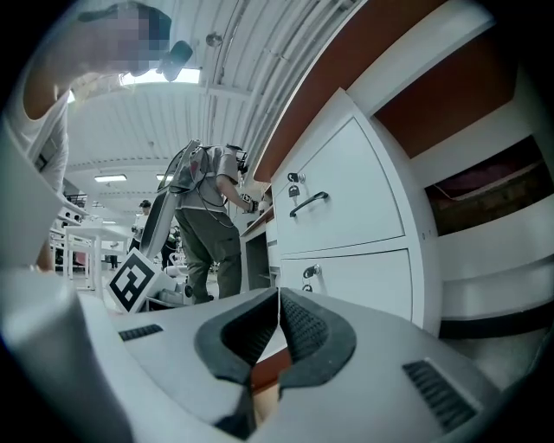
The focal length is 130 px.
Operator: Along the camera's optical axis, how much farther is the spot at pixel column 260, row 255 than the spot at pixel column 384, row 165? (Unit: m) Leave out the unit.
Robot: 1.23
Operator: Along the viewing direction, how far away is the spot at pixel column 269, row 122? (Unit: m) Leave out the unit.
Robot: 1.85
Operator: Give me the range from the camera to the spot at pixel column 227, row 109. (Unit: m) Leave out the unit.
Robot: 1.79
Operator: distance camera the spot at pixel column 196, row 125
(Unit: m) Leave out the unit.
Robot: 1.95
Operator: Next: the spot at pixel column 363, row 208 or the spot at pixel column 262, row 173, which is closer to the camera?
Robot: spot at pixel column 363, row 208
